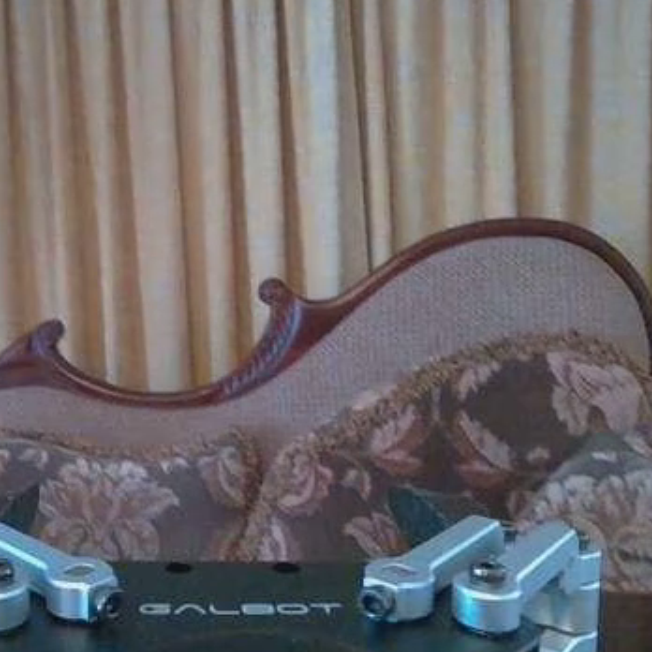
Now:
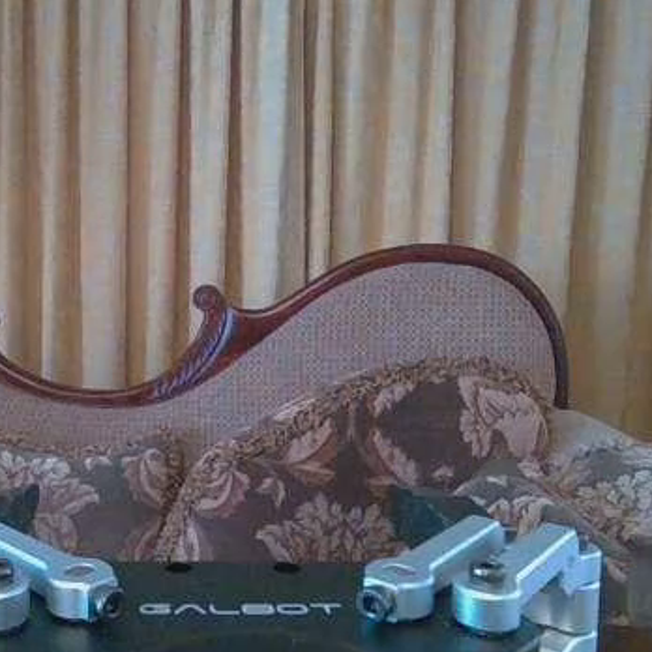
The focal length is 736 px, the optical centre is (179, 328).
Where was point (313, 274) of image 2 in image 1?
[379, 259]
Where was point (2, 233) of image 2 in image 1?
[60, 243]
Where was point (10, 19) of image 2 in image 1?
[53, 30]
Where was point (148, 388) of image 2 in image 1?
[219, 387]
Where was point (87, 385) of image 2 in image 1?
[155, 388]
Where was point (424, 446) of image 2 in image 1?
[516, 428]
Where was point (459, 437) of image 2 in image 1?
[553, 415]
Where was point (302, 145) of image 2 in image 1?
[356, 129]
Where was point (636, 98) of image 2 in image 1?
out of view
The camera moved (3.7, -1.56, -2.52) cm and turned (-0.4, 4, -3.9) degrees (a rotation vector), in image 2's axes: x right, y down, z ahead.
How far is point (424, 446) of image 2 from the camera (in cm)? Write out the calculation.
Match in image 1: (516, 428)
Lens distortion: small
Corrected for the turn = (516, 428) rotated by (0.4, -4, 3.9) degrees = (448, 440)
Shift in x = 448 - 424 = 24 px
Pixels from centre = 448 - 179 = 269 px
Depth = (focal length × move right - pixels from centre × move ahead) / shift = (736 × 3.7 - 269 × (-2.52)) / 24 = (2723.2 - (-677.88)) / 24 = 3401.08 / 24 = 141.7 cm
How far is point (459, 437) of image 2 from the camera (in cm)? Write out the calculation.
Match in image 1: (553, 415)
Lens distortion: small
Corrected for the turn = (553, 415) rotated by (0.4, -4, 3.9) degrees = (484, 430)
Shift in x = 484 - 459 = 25 px
Pixels from centre = 484 - 179 = 305 px
Depth = (focal length × move right - pixels from centre × move ahead) / shift = (736 × 3.7 - 305 × (-2.52)) / 25 = (2723.2 - (-768.6)) / 25 = 3491.8 / 25 = 139.7 cm
